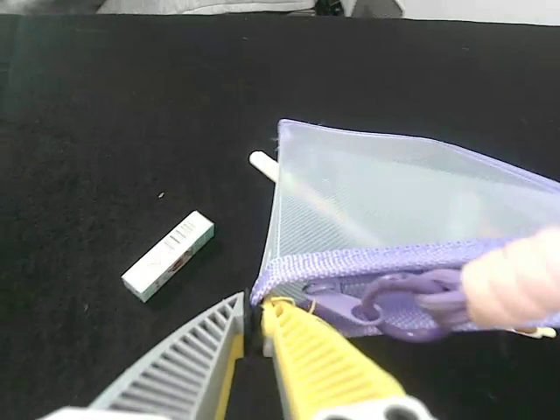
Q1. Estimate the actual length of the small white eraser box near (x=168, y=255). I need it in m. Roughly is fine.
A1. 0.06 m

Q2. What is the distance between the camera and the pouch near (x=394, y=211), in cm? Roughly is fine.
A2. 25 cm

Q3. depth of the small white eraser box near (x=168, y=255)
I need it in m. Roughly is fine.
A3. 0.23 m

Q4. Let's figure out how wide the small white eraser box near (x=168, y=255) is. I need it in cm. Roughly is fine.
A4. 2 cm

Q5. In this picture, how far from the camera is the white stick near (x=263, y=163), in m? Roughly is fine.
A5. 0.28 m

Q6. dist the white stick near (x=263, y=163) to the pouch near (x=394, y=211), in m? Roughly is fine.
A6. 0.10 m

